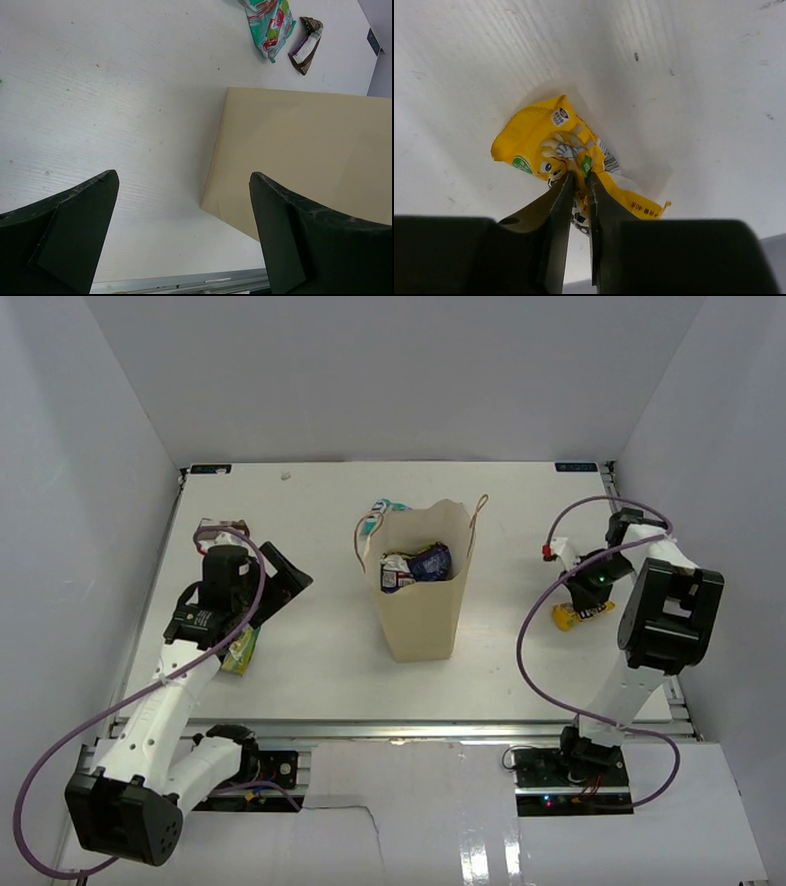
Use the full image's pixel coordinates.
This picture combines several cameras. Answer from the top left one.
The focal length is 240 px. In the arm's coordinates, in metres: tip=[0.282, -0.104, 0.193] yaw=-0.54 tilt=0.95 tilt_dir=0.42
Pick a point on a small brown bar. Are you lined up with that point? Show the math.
Small brown bar: pixel (306, 44)
Where the gripper would land, going straight down: (96, 145)
Gap right in the image ≈ 0.393 m
Gap up in the image ≈ 0.168 m
Image right, in the arm's axes = (cos(yaw), sin(yaw)) = (cos(-0.54), sin(-0.54)) = (0.858, -0.514)
Image up, in the arm's axes = (-sin(yaw), cos(yaw)) = (0.514, 0.858)
Move = gap right × image right + gap up × image up = 0.393 × (0.858, -0.514) + 0.168 × (0.514, 0.858) = (0.424, -0.058) m
New position = tip + move = (0.282, -0.104) + (0.424, -0.058) = (0.706, -0.162) m
Length of the move = √(0.424² + (-0.058)²) = 0.428 m
Lined up (within 0.02 m)? 0.428 ≥ 0.02, so no
